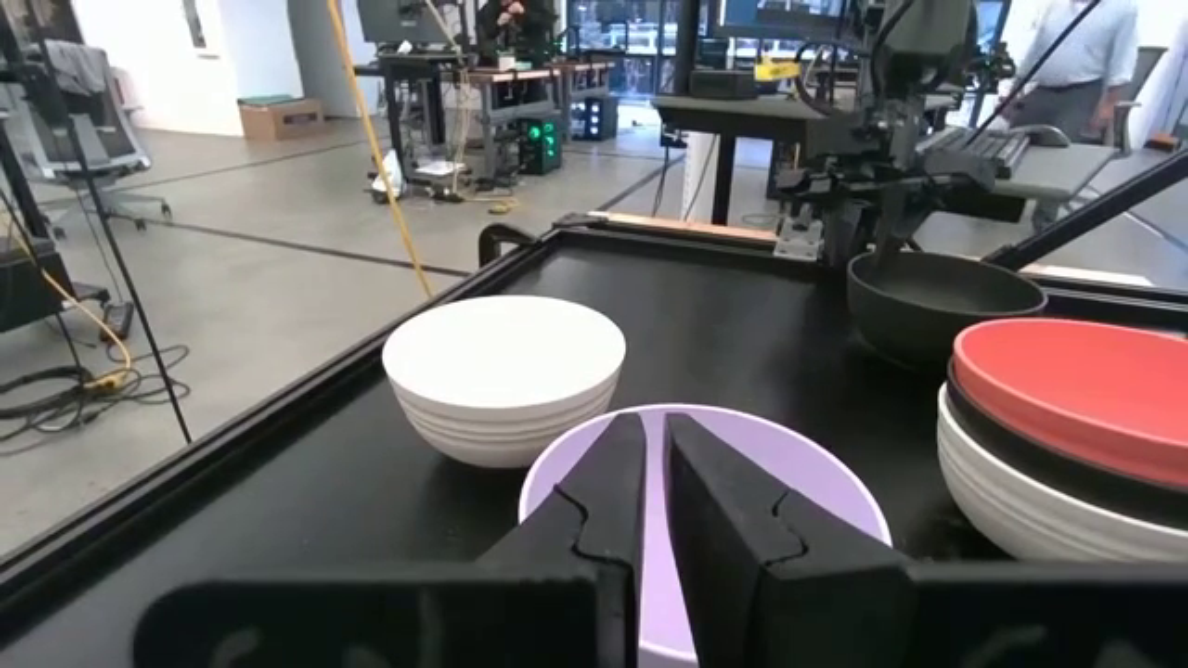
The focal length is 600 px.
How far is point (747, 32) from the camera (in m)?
1.19
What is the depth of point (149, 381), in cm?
211.4
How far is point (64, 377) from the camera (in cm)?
209.8
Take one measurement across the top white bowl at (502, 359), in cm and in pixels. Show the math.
Physical span ≈ 15.0 cm
Opposite edges: (383, 358), (624, 358)
Apparent span = 624 − 383 = 241 px
